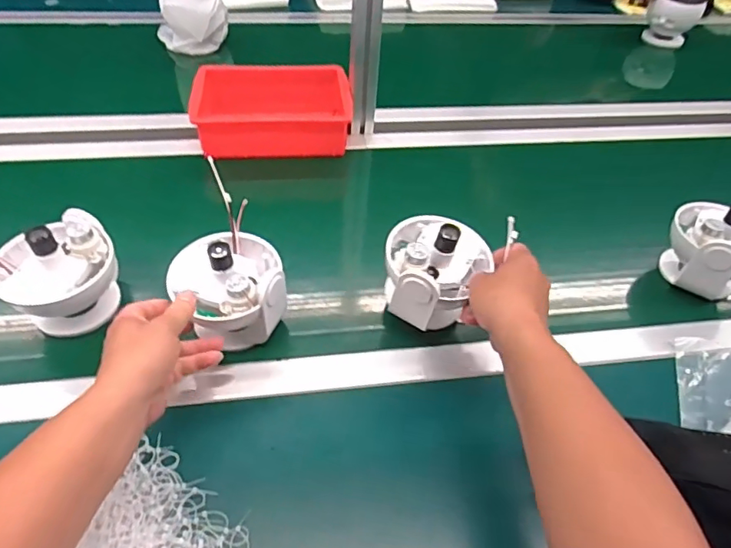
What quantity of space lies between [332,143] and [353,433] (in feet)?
1.50

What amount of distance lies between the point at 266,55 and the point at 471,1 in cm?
52.0

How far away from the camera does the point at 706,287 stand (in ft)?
2.04

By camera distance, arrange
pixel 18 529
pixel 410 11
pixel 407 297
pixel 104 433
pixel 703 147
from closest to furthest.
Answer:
pixel 18 529, pixel 104 433, pixel 407 297, pixel 703 147, pixel 410 11

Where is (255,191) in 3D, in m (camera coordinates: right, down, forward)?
(-0.185, -0.139, 0.867)

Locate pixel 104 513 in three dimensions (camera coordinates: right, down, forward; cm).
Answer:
(-21.3, 19.5, 42.1)

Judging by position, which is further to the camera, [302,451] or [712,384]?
[712,384]

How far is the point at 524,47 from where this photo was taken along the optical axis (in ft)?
4.88

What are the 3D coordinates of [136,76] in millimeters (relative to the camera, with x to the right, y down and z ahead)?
(-542, -468, 1222)

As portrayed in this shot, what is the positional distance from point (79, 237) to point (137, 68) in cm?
83.4

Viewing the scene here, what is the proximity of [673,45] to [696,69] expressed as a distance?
0.803 ft

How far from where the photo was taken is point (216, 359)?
510 millimetres

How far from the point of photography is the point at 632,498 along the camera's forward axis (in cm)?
30.8

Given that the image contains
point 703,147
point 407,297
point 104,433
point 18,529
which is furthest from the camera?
point 703,147

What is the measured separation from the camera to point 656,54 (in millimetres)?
1175

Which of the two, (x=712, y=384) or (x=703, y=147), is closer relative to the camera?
(x=712, y=384)

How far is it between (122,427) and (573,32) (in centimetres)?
142.3

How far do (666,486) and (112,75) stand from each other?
1340mm

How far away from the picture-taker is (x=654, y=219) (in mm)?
855

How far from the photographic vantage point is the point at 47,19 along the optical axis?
1140mm

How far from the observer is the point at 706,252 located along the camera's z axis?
59.5 centimetres

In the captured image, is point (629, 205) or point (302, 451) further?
point (629, 205)

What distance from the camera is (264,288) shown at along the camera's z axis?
518mm
